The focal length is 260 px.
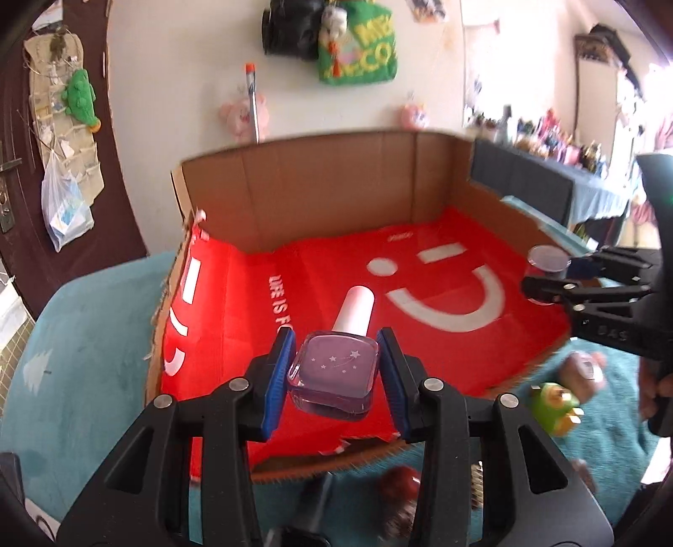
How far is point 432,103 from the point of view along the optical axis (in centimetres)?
101.9

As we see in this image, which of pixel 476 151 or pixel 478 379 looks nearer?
pixel 478 379

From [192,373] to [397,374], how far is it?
14.3cm

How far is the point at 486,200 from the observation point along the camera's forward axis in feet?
0.93

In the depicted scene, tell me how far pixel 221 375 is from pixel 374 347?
0.12m

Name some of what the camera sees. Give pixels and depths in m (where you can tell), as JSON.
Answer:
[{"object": "red smiley sheet", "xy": [421, 295], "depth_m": 0.243}, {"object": "cup", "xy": [547, 259], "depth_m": 0.151}, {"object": "green toy", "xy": [553, 406]}, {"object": "cardboard box", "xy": [320, 185], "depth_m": 0.291}, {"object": "lilac nail polish bottle", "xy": [335, 377], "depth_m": 0.093}]

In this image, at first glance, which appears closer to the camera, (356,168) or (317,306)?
(317,306)

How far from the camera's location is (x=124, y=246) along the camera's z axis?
0.90 m

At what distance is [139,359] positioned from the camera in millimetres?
185

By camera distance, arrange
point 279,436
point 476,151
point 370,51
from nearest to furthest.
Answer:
point 279,436
point 370,51
point 476,151

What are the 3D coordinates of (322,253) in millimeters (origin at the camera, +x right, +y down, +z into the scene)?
(-14, -18, 303)

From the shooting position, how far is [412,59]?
0.87 metres

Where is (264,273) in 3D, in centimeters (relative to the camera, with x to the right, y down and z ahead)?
(-7.8, 0.5, 28.2)

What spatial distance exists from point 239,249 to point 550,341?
13.95 inches

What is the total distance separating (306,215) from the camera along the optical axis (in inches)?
12.11

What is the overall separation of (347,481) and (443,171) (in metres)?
0.36

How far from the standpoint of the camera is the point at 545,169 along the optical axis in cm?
76.2

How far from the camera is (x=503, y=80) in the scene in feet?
3.15
